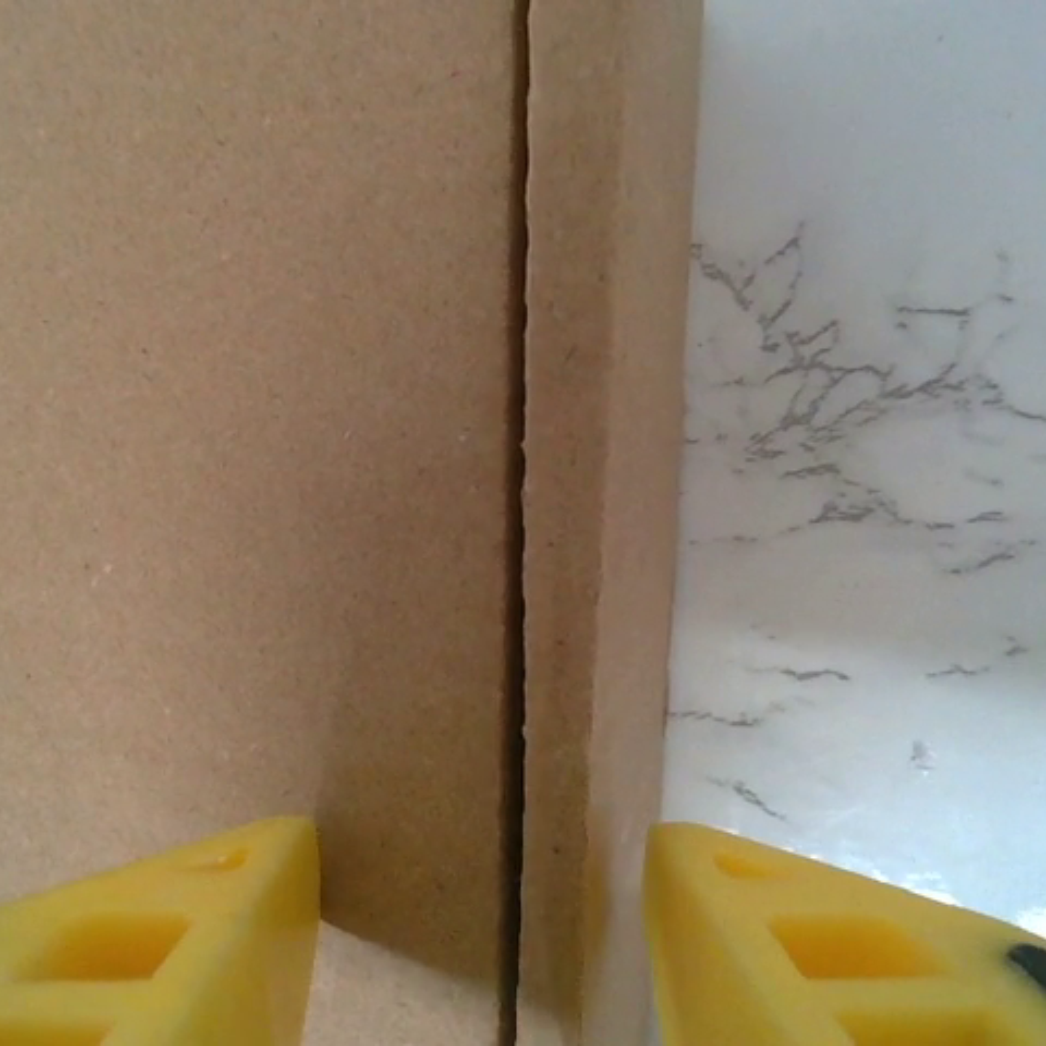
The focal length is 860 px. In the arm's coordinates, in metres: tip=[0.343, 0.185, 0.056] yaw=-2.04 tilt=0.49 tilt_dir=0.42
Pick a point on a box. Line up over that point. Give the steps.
Box: at (210, 502)
Going straight down, the gripper lands at: (484, 861)
Error right in the picture ≈ -0.037 m
Error up in the picture ≈ 0.037 m
Picture right, in the arm's axes = (cos(yaw), sin(yaw)) = (cos(-2.04), sin(-2.04)) = (-0.452, -0.892)
Picture up, in the arm's axes = (-sin(yaw), cos(yaw)) = (0.892, -0.452)
Move = error right × picture right + error up × picture up = -0.037 × (-0.452, -0.892) + 0.037 × (0.892, -0.452) = (0.050, 0.016) m
Target = tip + move = (0.343, 0.185) + (0.050, 0.016) = (0.393, 0.201) m
Distance to move = √(0.050² + 0.016²) = 0.052 m
Lined up before the move (within 0.02 m)? 0.052 ≥ 0.02, so no
